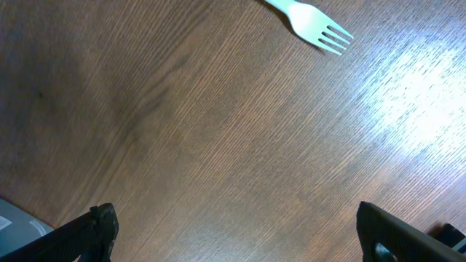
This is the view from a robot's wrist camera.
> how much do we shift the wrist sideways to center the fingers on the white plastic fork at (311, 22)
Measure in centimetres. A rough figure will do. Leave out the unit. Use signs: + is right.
+7
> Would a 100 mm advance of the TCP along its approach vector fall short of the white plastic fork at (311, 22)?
yes
